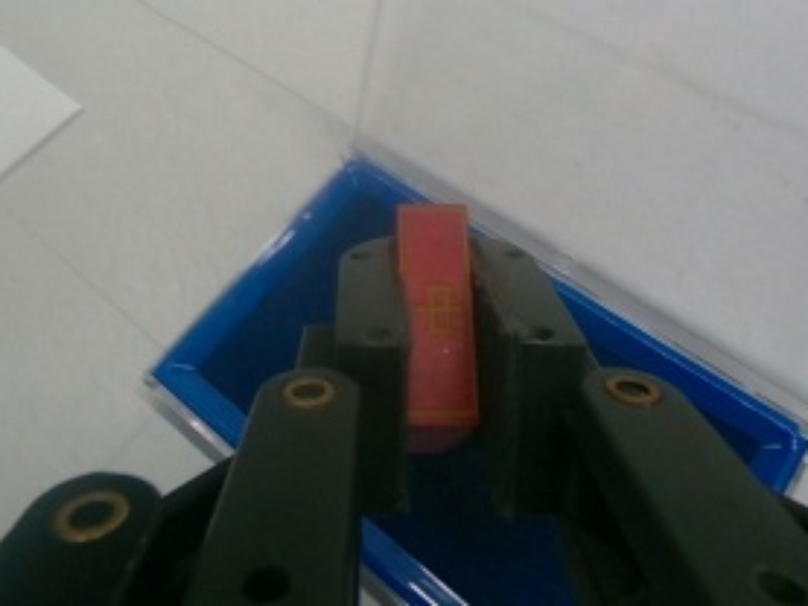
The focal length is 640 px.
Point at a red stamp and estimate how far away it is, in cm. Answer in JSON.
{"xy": [436, 330], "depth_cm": 9.3}
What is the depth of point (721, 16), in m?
0.216
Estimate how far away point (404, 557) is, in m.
0.136
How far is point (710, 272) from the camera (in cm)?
17.6
